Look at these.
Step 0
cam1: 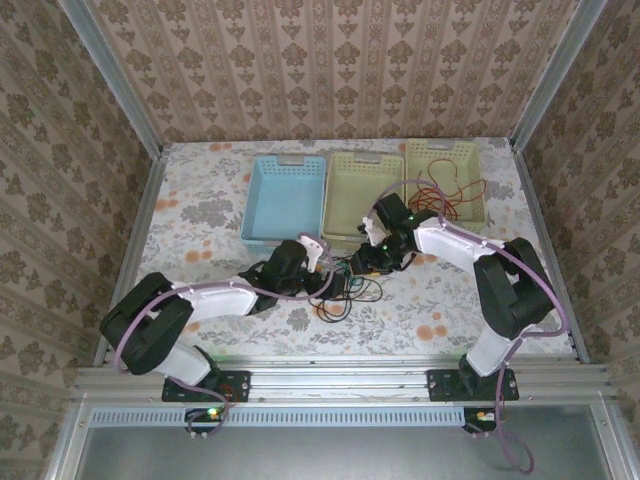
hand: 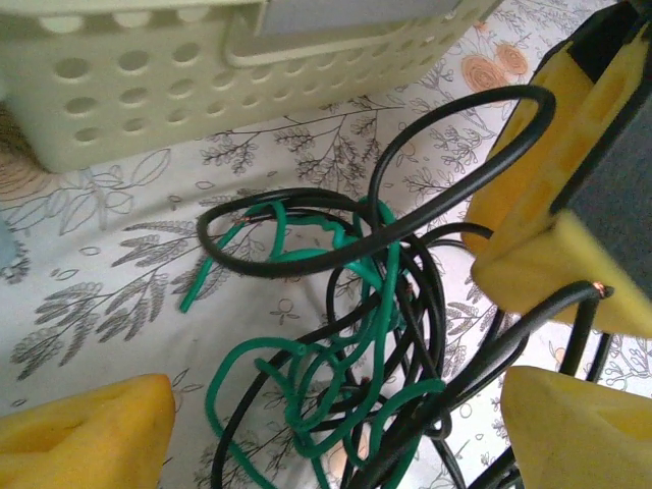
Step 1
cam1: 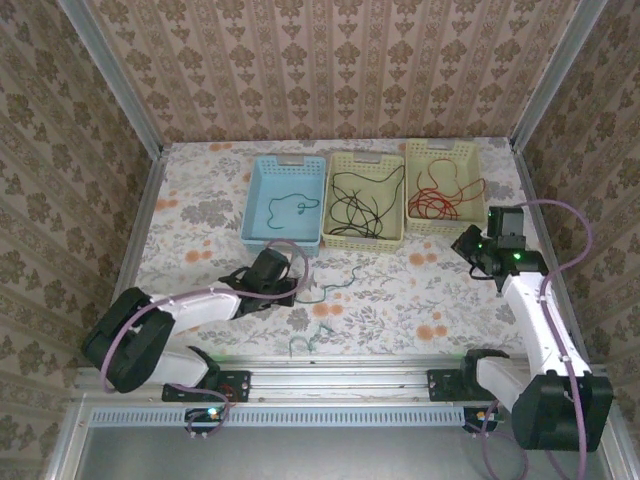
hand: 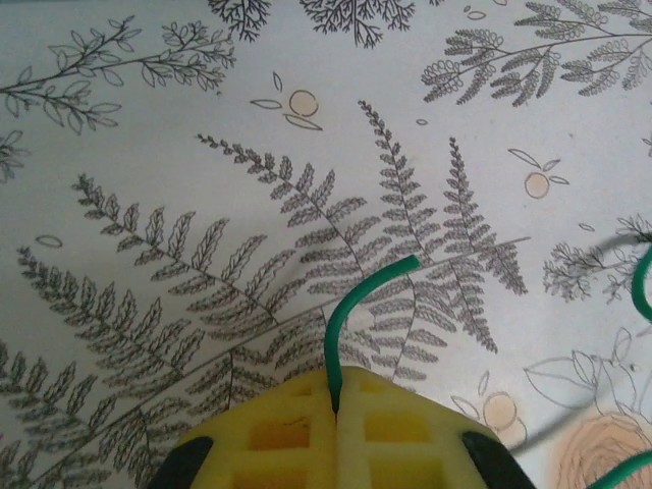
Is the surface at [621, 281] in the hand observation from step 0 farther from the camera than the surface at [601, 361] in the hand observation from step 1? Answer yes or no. no
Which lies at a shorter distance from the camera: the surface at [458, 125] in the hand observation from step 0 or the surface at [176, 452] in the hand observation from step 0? the surface at [176, 452] in the hand observation from step 0
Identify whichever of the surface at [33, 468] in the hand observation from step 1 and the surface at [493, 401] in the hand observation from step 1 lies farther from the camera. the surface at [493, 401] in the hand observation from step 1
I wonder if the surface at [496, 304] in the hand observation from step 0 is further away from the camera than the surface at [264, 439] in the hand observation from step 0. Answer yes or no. no
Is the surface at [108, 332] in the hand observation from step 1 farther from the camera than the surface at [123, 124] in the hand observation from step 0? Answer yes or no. no
